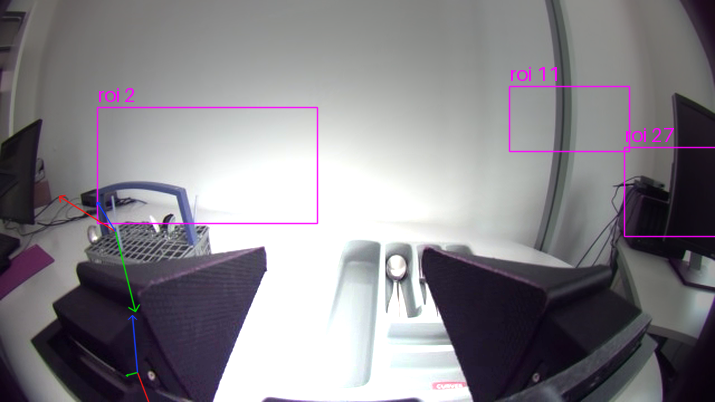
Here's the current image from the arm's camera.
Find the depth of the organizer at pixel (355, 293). About 17.1 in.
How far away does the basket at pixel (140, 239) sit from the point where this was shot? About 12.4 in.
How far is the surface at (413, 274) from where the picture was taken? About 17.5 in.
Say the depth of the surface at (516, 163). About 29.5 in.
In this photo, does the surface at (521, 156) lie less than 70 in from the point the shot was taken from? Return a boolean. True
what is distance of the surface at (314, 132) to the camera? About 30.1 in.
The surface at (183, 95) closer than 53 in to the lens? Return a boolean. True
